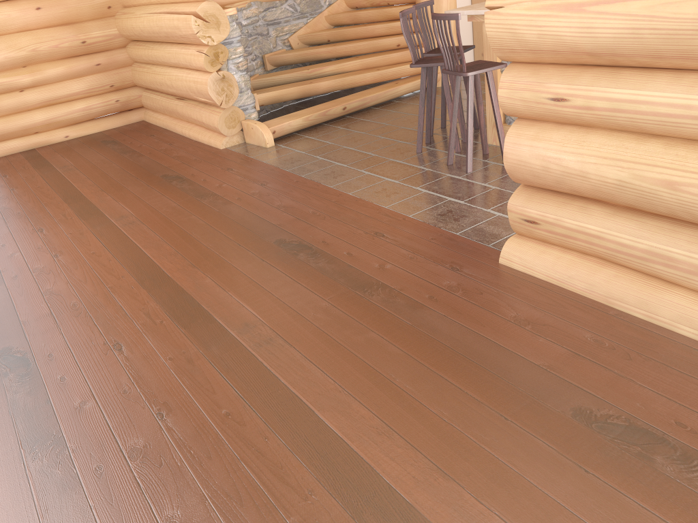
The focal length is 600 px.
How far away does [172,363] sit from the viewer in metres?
3.30

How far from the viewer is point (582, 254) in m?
3.40

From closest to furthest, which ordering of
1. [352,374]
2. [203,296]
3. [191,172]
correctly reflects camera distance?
[352,374] → [203,296] → [191,172]

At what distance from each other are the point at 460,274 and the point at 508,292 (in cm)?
37

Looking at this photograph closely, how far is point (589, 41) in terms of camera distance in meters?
2.80

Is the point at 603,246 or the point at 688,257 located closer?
the point at 688,257

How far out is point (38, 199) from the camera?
650 cm

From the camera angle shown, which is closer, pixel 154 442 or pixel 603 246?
pixel 154 442

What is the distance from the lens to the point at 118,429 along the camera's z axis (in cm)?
286

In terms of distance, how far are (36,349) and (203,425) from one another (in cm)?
149

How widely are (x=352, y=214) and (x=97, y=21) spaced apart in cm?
632

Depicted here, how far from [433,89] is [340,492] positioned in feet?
15.9

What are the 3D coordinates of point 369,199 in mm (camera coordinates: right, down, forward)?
(174, -517, 5069)

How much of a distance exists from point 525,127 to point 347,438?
1.98m

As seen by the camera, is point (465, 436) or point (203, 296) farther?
point (203, 296)

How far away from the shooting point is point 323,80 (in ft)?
26.1

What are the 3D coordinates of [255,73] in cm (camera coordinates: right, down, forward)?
(-130, -263, 845)

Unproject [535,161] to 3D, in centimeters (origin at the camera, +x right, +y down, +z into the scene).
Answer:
(103, -55, 332)

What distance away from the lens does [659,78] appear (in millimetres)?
2681

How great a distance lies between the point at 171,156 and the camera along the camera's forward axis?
729 centimetres

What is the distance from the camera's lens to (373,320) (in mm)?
3395

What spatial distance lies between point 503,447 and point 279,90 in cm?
613

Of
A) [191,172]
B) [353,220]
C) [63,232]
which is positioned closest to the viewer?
[353,220]
